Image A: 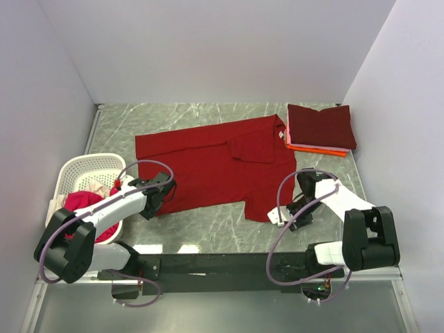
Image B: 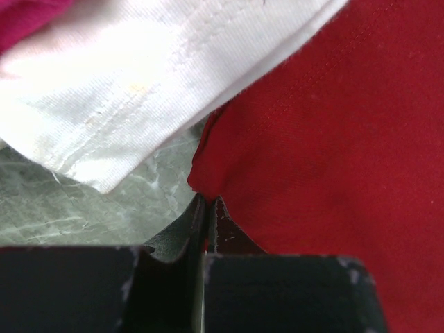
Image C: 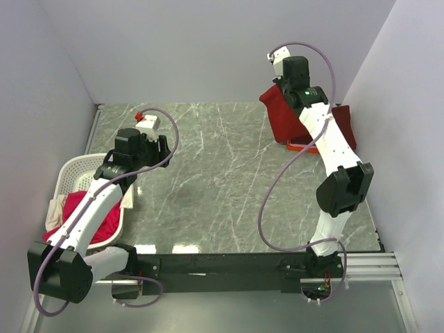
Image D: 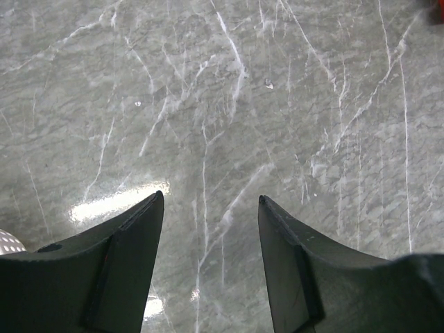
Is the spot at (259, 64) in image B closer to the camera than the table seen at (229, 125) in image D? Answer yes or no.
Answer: Yes.
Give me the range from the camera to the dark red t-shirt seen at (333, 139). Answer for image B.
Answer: 16.3 cm.
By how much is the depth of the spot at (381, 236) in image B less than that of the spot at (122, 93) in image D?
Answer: 15.7 cm.
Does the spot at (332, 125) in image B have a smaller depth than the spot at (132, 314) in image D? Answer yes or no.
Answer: No.
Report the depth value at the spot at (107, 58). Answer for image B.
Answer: 5.8 cm.
